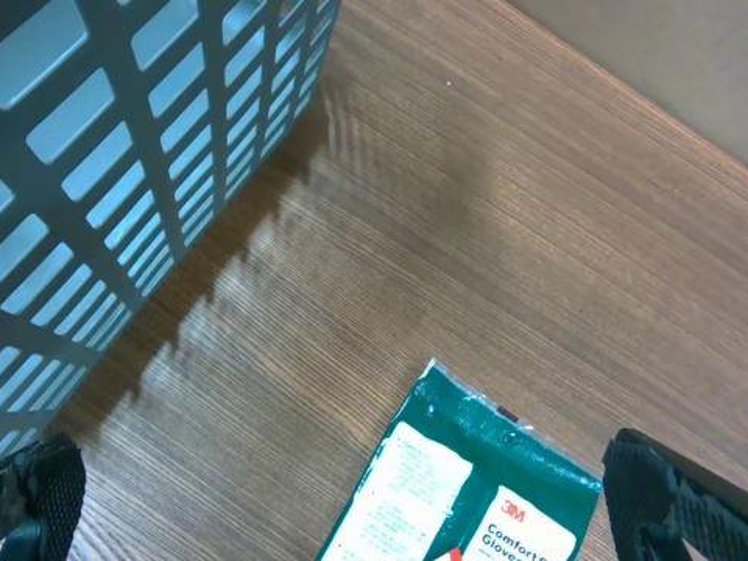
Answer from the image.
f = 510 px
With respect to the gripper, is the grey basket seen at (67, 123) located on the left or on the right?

Left.

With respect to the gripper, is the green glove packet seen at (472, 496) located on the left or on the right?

Right.

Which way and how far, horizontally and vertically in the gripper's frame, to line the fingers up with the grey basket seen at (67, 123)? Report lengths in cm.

7.1 cm left / 5.2 cm up.

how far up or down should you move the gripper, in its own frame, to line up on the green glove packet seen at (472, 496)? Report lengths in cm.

17.5 cm down.

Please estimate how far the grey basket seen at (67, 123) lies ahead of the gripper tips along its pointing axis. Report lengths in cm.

6.1 cm.

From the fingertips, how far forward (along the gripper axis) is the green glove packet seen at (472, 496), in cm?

14.3 cm.

